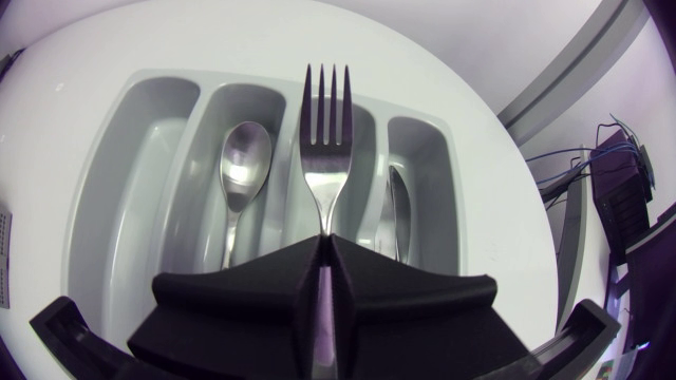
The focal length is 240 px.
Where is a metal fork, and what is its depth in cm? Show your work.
Pixel: (324, 152)
Edge pixels: (300, 149), (351, 149)
Apparent size = 351 - 300 = 51 px
Physical size ≈ 2.3 cm
Depth = focal length * physical size / apparent size = 240 * 2.3 / 51 = 10.8 cm
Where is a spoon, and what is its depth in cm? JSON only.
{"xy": [247, 146], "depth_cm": 17.6}
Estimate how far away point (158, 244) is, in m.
0.106
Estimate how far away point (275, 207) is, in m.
0.150
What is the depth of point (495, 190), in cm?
25.0
